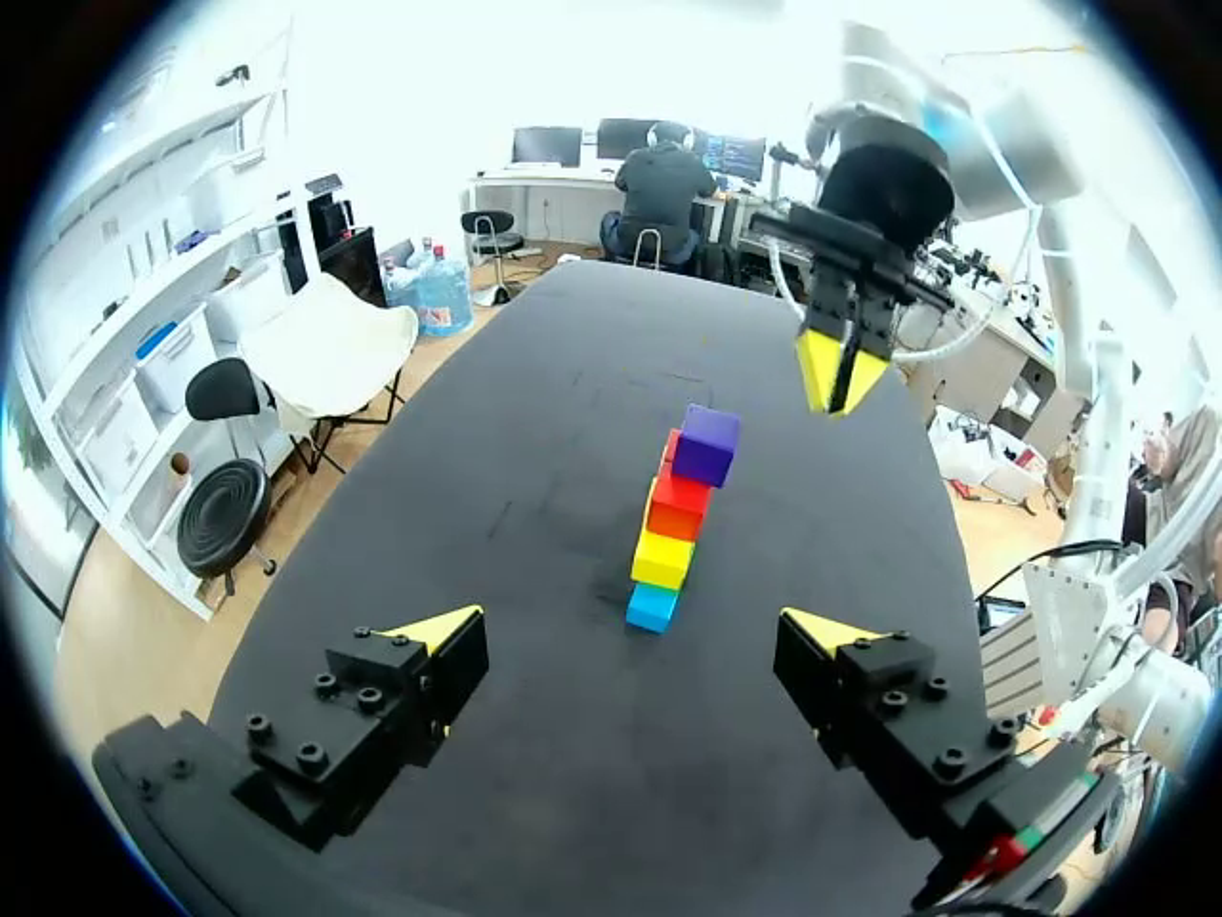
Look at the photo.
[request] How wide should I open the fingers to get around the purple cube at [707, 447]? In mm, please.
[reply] About 30 mm
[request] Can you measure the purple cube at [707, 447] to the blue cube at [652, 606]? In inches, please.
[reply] About 4.8 in
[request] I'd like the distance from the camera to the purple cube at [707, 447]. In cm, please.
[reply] About 20.4 cm
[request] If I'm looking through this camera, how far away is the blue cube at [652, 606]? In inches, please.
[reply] About 10.4 in
